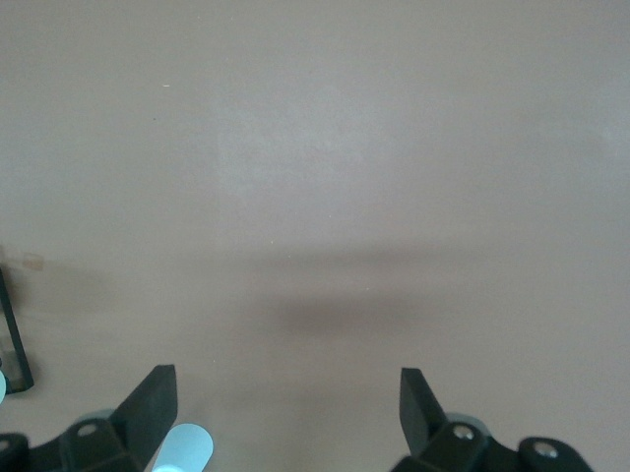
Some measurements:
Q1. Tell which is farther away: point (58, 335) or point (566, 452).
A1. point (58, 335)

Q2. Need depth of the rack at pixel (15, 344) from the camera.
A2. 571 millimetres

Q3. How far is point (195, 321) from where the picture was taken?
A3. 569 millimetres

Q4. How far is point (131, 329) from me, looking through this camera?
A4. 571 millimetres

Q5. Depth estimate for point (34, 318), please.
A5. 570 millimetres

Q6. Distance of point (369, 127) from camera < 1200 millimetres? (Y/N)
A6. Y

